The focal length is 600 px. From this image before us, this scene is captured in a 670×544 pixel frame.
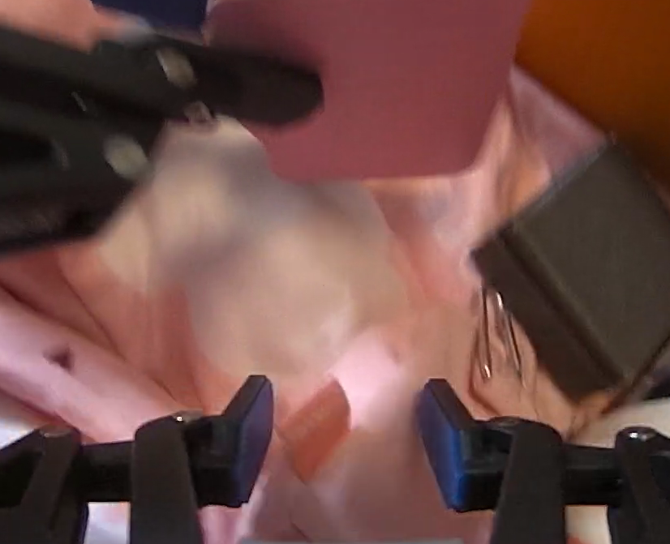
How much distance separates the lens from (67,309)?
8.43 inches

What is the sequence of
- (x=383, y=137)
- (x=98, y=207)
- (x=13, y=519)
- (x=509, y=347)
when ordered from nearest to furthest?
1. (x=13, y=519)
2. (x=98, y=207)
3. (x=383, y=137)
4. (x=509, y=347)

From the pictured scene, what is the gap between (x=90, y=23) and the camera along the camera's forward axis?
0.199 metres

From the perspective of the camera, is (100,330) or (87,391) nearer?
(87,391)

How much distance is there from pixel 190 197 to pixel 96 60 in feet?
0.409

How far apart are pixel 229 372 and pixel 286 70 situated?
0.402 feet

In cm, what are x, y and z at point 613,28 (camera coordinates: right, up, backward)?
(10.0, 8.7, -19.0)

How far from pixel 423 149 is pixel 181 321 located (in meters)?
0.106

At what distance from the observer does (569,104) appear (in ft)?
0.838

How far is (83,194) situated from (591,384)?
189 mm

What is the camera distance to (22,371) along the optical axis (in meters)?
0.182

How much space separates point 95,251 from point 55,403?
2.39 inches

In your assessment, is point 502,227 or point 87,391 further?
point 502,227

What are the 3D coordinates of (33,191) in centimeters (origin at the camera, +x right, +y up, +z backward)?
(-4.1, 1.1, -7.6)

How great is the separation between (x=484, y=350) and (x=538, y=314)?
0.088ft

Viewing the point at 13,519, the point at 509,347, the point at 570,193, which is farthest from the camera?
the point at 509,347

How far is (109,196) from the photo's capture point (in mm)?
89

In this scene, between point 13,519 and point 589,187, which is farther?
point 589,187

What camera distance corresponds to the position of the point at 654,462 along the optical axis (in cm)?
7.9

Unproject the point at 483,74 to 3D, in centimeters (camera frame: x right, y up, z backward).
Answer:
(3.8, 5.1, -14.8)

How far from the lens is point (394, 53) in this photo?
5.40 inches

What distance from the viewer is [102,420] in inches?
7.37

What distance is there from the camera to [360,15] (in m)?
0.125
